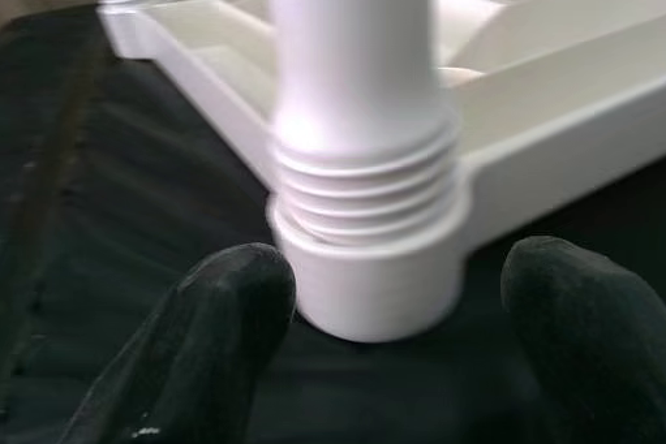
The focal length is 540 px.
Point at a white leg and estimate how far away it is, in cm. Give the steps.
Location: (368, 210)
Opposite edges: (275, 130), (455, 123)
Span in pixels = sqrt((455 - 275)^2 + (130 - 123)^2) = 180 px
True span: about 4.0 cm
Depth = focal length * true span / span in pixels = 540 * 4.0 / 180 = 12.0 cm
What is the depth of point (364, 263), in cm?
12.2
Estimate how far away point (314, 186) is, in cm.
11.8
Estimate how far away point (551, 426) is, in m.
0.083
